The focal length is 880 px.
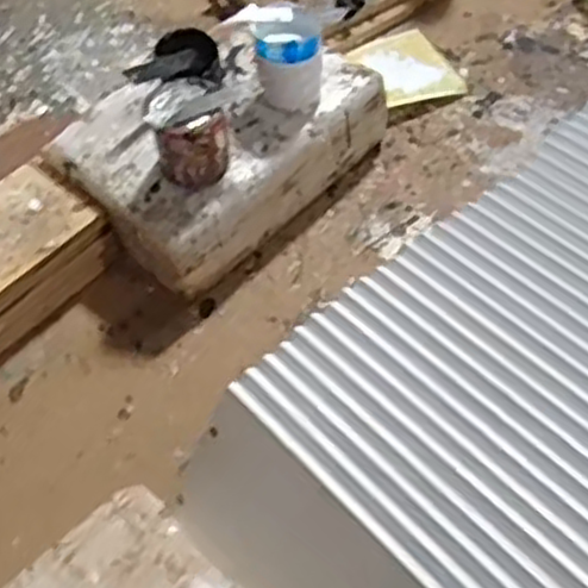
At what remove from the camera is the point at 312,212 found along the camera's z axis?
0.83 meters

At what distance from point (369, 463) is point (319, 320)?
11.4 cm

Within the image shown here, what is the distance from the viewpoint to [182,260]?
0.74 m

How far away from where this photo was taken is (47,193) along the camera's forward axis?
778mm

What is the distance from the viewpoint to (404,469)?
0.59 m

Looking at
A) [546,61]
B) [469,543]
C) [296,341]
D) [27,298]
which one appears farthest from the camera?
[546,61]

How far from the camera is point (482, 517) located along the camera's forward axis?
571 mm

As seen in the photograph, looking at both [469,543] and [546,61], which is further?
[546,61]

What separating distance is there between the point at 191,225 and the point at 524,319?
0.28m

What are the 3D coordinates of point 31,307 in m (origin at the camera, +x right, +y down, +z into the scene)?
(-0.224, 0.010, 0.754)

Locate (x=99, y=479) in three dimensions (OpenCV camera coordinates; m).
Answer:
(-0.152, 0.140, 0.710)

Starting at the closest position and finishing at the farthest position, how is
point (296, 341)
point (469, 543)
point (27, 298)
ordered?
1. point (469, 543)
2. point (296, 341)
3. point (27, 298)

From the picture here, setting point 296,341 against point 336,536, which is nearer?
point 336,536

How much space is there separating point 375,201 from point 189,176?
0.19 metres

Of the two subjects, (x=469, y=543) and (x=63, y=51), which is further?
(x=63, y=51)

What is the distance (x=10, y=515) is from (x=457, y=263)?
391mm

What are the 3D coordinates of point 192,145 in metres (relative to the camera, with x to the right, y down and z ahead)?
(-0.084, -0.122, 0.706)

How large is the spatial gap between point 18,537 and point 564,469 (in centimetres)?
39.9

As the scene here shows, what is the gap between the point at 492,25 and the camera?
0.97 m

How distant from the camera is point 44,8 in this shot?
99.1cm

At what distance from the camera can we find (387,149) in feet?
2.85

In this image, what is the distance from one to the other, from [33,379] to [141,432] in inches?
4.19

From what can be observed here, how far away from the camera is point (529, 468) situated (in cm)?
58.5
